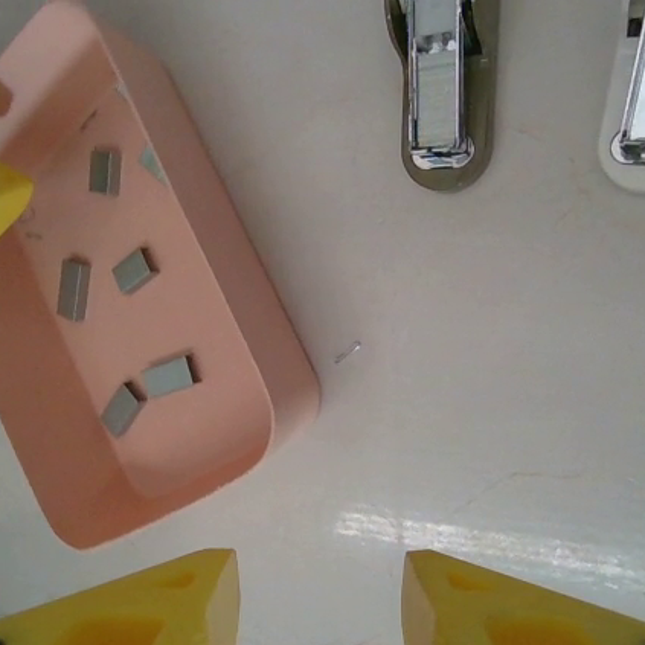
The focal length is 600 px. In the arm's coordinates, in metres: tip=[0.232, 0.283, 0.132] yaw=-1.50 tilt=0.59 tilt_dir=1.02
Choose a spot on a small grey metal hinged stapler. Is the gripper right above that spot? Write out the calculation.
Small grey metal hinged stapler: at (438, 107)
Going straight down, the gripper lands at: (493, 424)
Gap right in the image: about -0.016 m
Gap up in the image: about 0.097 m
Image right, in the arm's axes = (cos(yaw), sin(yaw)) = (cos(-1.50), sin(-1.50)) = (0.071, -0.997)
Image up, in the arm's axes = (-sin(yaw), cos(yaw)) = (0.997, 0.071)
Move = gap right * image right + gap up * image up = -0.016 * (0.071, -0.997) + 0.097 * (0.997, 0.071) = (0.096, 0.023) m
Target = tip + move = (0.232, 0.283) + (0.096, 0.023) = (0.328, 0.306) m
Length of the move = sqrt(0.096^2 + 0.023^2) = 0.099 m
Lined up (within 0.02 m)? 0.099 >= 0.02, so no
